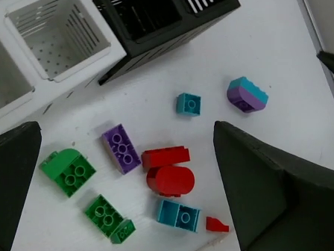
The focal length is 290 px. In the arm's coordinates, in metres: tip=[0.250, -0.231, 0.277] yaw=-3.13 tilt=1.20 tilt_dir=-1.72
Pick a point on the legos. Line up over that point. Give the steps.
Legos: at (167, 178)
Spot straight below the gripper: (59, 157)
Error right in the picture ≈ 0.151 m
Error up in the picture ≈ -0.026 m
Picture right, in the arm's axes = (cos(yaw), sin(yaw)) = (cos(-3.13), sin(-3.13)) = (-1.000, -0.012)
Picture up, in the arm's axes = (-sin(yaw), cos(yaw)) = (0.012, -1.000)
Move = error right · picture right + error up · picture up = 0.151 · (-1.000, -0.012) + (-0.026) · (0.012, -1.000) = (-0.151, 0.024) m
Target = tip + move = (0.250, -0.231) + (-0.151, 0.024) = (0.099, -0.207) m
Distance to move = √((-0.151)² + 0.024²) = 0.153 m
Lined up already (within 0.02 m)? 0.153 ≥ 0.02, so no
